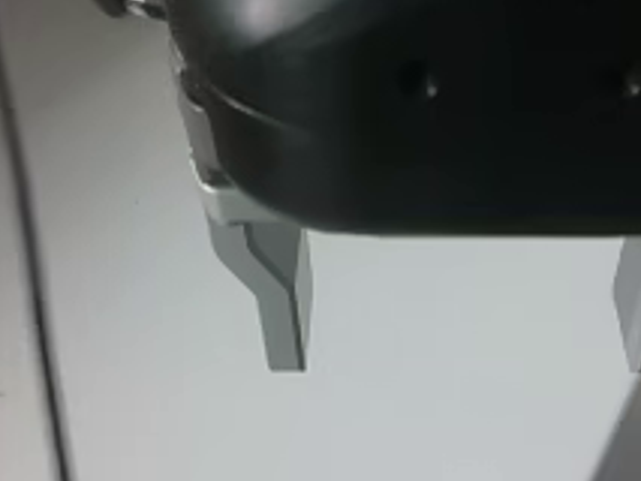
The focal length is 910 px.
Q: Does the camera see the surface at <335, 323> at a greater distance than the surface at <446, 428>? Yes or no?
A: Yes
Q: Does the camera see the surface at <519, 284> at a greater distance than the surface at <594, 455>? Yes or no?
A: Yes
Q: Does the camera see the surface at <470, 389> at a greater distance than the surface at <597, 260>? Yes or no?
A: No
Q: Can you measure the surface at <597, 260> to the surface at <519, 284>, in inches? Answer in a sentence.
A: Measured point to point, the surface at <597, 260> and the surface at <519, 284> are 2.0 inches apart.
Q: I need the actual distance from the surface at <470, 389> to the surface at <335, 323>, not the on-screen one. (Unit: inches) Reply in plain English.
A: Straight-line distance, the surface at <470, 389> to the surface at <335, 323>: 3.3 inches.
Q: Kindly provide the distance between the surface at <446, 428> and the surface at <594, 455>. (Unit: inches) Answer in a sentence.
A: The distance separating the surface at <446, 428> and the surface at <594, 455> is roughly 2.6 inches.
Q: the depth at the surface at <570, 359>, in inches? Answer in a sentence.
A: The photo places the surface at <570, 359> at a depth of 17.3 inches.
